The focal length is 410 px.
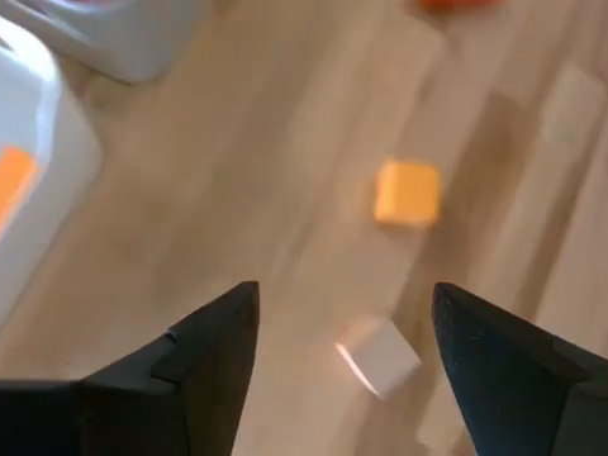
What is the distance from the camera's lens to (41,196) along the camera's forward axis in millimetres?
188

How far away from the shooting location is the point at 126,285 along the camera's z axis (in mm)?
225

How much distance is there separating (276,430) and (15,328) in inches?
5.79

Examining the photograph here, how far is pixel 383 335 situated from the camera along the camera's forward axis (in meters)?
0.21

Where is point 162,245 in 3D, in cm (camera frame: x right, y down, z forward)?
(-7.9, 1.0, 23.2)

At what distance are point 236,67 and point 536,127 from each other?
20.3 centimetres

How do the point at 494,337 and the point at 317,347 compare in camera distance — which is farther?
the point at 317,347

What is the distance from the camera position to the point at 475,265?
252mm

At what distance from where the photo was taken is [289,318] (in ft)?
0.76

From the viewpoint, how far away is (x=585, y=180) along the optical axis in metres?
0.27

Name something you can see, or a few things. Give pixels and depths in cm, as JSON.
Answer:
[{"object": "pale cube", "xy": [379, 357], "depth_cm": 20.8}]

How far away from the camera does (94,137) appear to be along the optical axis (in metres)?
0.22

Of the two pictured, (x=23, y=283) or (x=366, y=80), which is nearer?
(x=23, y=283)

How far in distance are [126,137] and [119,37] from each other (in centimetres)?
5.9

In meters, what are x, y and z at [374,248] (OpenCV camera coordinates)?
(0.042, 0.013, 0.246)

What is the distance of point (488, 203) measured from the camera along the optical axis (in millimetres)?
260

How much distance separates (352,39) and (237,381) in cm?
24.3
